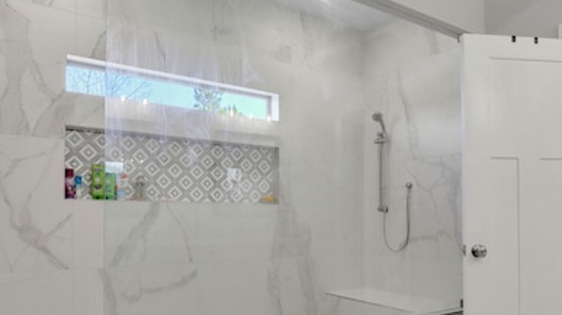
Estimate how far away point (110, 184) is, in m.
1.902
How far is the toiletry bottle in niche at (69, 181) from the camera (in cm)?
264.3
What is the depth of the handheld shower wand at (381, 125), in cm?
279.3
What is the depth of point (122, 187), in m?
1.852
